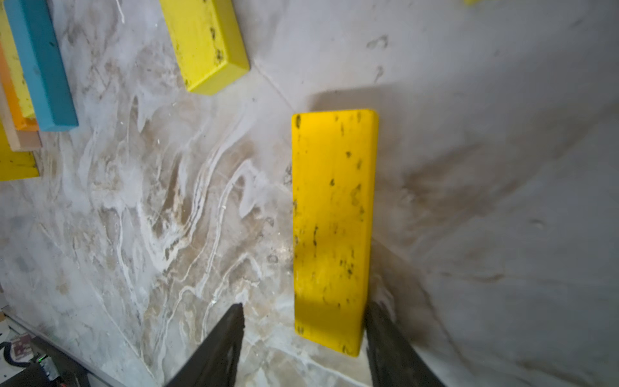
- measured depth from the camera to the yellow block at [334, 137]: 7.5 cm
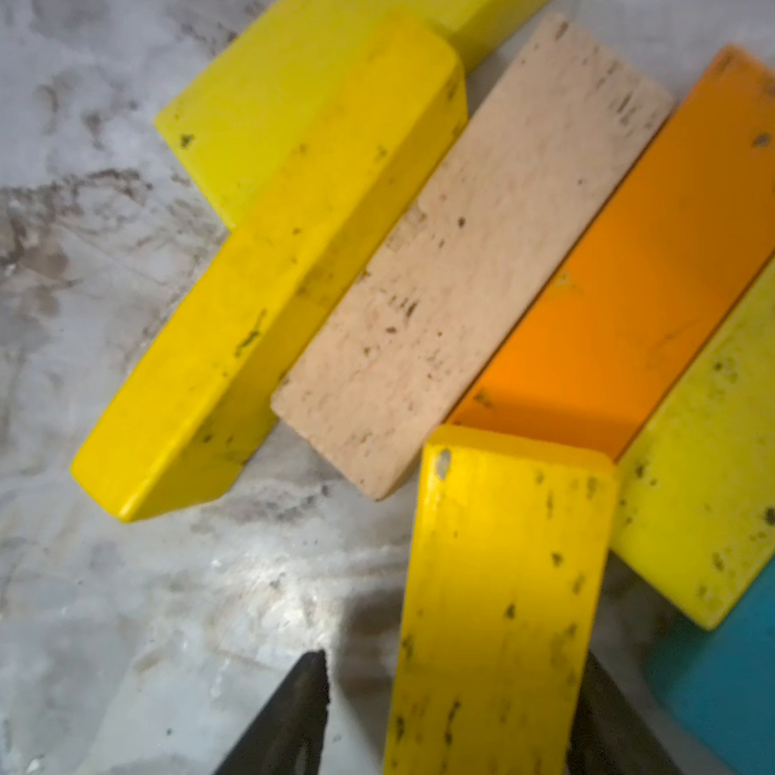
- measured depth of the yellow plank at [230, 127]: 9.2 cm
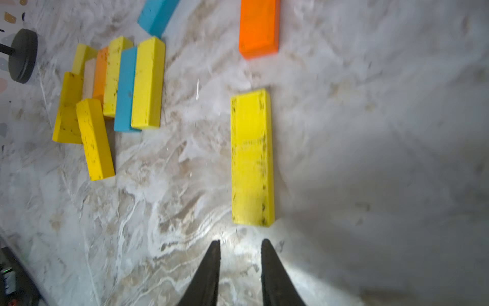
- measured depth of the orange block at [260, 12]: 12.7 cm
